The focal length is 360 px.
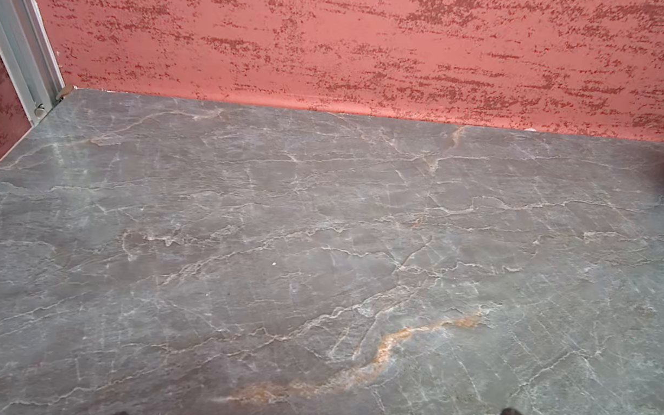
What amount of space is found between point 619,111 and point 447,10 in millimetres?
263

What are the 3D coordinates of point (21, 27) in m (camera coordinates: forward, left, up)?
(0.358, 0.314, 0.169)

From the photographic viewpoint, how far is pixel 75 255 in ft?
0.77

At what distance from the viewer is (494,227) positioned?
1.029ft

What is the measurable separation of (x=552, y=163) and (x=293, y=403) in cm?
35.7

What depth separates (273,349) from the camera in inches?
8.15

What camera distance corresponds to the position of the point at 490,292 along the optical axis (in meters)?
0.26

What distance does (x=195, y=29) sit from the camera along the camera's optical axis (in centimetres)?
38.7

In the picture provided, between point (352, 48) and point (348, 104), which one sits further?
point (348, 104)

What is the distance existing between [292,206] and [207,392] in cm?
14.9

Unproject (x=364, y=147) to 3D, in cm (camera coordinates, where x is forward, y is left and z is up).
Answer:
(37.5, -3.2, 5.6)

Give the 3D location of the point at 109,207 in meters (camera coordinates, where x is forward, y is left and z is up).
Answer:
(0.271, 0.170, 0.000)

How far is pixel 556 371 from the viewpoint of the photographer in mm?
223

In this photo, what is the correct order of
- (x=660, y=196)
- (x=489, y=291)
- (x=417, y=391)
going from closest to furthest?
(x=417, y=391)
(x=489, y=291)
(x=660, y=196)

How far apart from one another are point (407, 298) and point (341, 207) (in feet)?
0.30

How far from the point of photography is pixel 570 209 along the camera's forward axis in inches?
13.56

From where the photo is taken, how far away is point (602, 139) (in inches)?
17.73

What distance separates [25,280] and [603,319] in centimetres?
38.0

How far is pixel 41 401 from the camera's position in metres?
0.17

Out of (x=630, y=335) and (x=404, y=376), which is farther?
(x=630, y=335)

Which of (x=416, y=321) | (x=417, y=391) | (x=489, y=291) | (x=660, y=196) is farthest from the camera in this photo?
(x=660, y=196)

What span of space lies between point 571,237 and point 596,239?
0.02m
